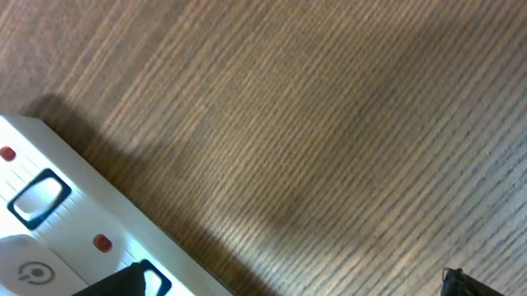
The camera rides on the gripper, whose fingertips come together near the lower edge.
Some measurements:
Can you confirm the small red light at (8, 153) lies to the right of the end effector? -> No.
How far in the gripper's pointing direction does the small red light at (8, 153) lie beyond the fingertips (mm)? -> 40
